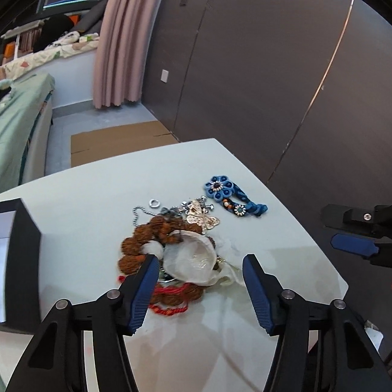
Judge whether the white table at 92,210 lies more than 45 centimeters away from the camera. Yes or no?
No.
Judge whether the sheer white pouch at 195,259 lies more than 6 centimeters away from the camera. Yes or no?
Yes.
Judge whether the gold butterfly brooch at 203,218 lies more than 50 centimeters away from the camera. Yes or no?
No.
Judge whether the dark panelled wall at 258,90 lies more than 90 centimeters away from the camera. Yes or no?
No.
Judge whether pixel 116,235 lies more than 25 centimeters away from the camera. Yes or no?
No.
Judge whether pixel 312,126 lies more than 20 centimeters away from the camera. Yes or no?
Yes.
